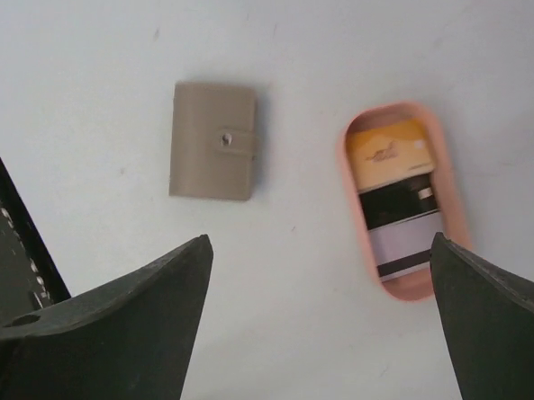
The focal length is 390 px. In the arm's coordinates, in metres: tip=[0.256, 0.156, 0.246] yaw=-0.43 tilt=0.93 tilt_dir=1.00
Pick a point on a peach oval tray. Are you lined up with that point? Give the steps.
Peach oval tray: pixel (409, 288)
Spot straight below the gripper: (274, 223)
Offset right in the picture ≈ 0.134 m
Offset up in the picture ≈ -0.065 m
Picture right, in the arm's axes = (cos(yaw), sin(yaw)) = (cos(-0.43), sin(-0.43)) = (0.909, -0.417)
Picture up, in the arm's axes = (-sin(yaw), cos(yaw)) = (0.417, 0.909)
Move = offset right * picture right + offset up * picture up = 0.134 * (0.909, -0.417) + (-0.065) * (0.417, 0.909) = (0.095, -0.115) m
Goal = tip + move = (0.256, 0.156) + (0.095, -0.115) = (0.351, 0.041) m
Distance to move = sqrt(0.095^2 + (-0.115)^2) = 0.149 m
Lined up (within 0.02 m)? 0.149 >= 0.02, so no
